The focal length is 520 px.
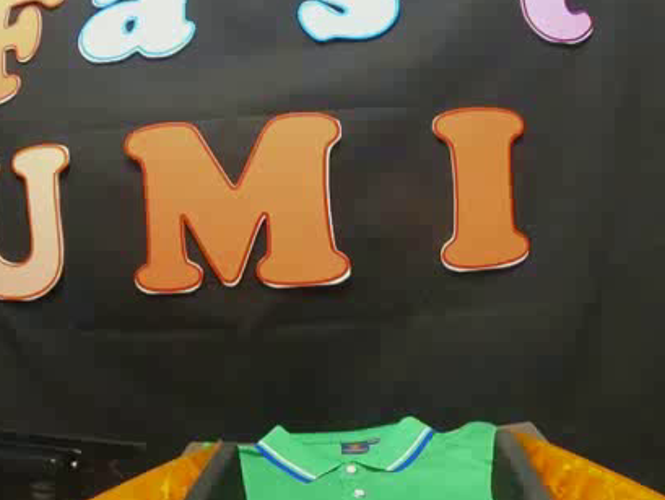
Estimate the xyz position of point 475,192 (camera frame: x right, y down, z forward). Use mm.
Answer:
(255, -115, 907)

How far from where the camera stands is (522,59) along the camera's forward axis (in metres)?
0.907

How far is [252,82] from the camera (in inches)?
35.28

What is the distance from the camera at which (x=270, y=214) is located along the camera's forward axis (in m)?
0.900

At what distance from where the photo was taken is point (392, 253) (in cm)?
91.0

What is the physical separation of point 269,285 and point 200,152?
0.964 ft

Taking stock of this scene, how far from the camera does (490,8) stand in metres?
0.901

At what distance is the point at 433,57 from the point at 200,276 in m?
0.621

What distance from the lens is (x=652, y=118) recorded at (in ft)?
2.947

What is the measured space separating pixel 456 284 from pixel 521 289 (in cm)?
12.6

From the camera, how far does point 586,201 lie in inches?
35.89

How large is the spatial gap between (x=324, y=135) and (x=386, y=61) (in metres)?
0.201

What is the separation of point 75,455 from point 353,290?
555mm

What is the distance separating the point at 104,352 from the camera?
0.909 meters

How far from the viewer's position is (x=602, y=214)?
91.2cm

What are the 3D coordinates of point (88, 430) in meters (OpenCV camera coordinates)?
(-0.494, 0.420, 0.913)

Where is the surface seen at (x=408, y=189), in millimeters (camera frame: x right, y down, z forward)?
(133, -120, 905)

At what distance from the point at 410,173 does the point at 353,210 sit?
126 millimetres
